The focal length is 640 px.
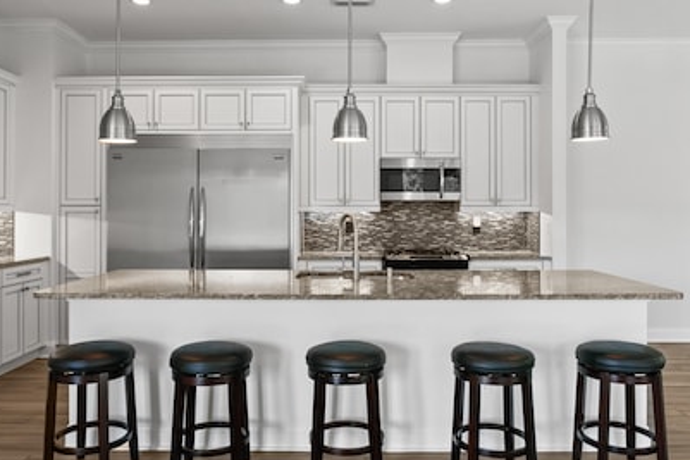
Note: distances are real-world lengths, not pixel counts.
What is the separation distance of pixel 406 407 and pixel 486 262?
2.44 m

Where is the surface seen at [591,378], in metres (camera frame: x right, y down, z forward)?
(1.20, 0.72, 3.13)

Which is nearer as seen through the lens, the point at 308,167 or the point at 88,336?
the point at 88,336

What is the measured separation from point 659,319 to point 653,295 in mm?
3245

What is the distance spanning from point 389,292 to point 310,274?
0.88m

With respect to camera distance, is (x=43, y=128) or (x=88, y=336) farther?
(x=43, y=128)

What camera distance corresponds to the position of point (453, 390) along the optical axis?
11.1 feet

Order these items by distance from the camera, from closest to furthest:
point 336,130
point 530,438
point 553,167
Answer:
point 530,438 → point 336,130 → point 553,167

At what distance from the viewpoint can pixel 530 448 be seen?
2.92m

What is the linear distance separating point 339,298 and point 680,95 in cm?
458

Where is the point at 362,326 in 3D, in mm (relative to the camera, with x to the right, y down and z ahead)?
(90, 505, 3381)

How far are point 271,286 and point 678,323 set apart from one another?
451 cm

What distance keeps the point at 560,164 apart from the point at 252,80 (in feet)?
9.12

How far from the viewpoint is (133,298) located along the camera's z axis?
125 inches

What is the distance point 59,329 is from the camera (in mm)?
5633

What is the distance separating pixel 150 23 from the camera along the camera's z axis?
5475 millimetres

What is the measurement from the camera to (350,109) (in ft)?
12.1

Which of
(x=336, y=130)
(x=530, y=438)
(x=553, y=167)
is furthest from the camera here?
(x=553, y=167)

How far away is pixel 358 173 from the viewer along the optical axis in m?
5.87

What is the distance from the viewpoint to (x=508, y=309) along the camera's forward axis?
337 centimetres

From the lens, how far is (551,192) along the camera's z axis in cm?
547

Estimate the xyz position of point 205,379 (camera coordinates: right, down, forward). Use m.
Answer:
(-0.63, 0.67, 2.90)

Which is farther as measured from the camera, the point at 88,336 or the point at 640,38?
the point at 640,38
